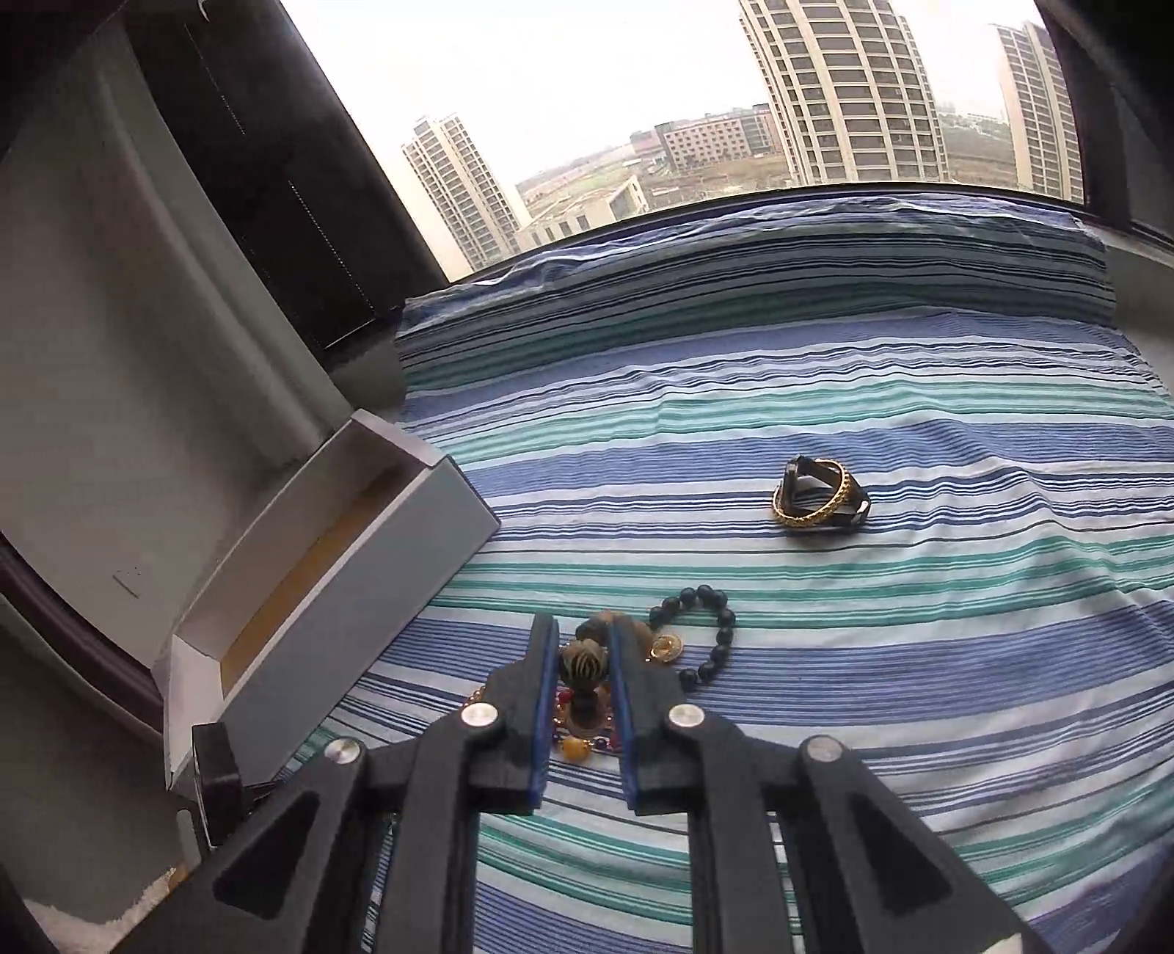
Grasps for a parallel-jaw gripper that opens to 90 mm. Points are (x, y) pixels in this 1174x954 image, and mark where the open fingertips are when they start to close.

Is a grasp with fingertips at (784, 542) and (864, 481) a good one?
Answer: Yes

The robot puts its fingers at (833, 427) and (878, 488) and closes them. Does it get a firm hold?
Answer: No

